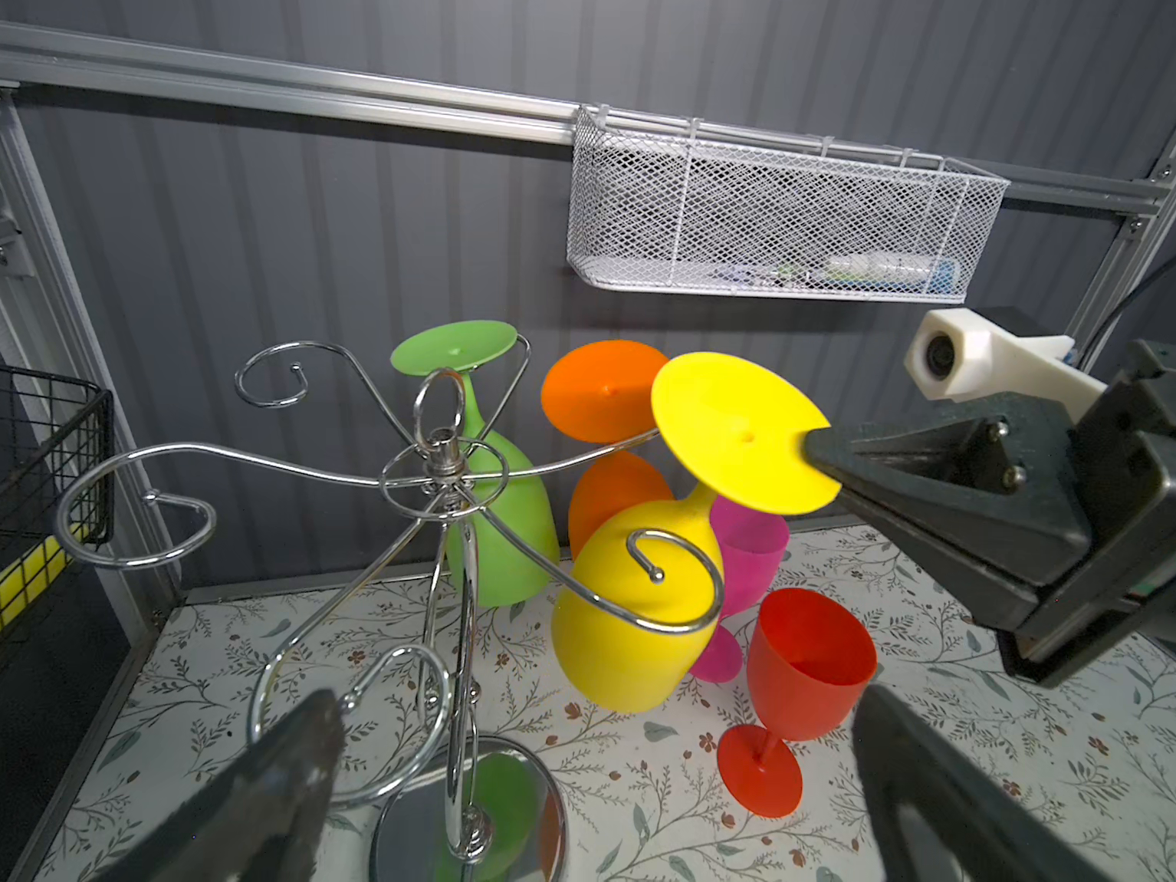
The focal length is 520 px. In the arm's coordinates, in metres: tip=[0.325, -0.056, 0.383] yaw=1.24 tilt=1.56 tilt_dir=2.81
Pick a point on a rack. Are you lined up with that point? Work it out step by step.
Rack: pixel (439, 449)
Spot straight below the gripper: below the picture
Gap right in the picture ≈ -0.064 m
Gap up in the picture ≈ 0.134 m
Picture right, in the arm's axes = (cos(yaw), sin(yaw)) = (cos(1.24), sin(1.24)) = (0.325, 0.946)
Picture up, in the arm's axes = (-sin(yaw), cos(yaw)) = (-0.946, 0.325)
Move = gap right * picture right + gap up * picture up = -0.064 * (0.325, 0.946) + 0.134 * (-0.946, 0.325) = (-0.148, -0.017) m
New position = tip + move = (0.325, -0.056) + (-0.148, -0.017) = (0.177, -0.073) m
Distance to move = sqrt((-0.148)^2 + (-0.017)^2) = 0.149 m
Lined up (within 0.02 m)? 0.149 >= 0.02, so no
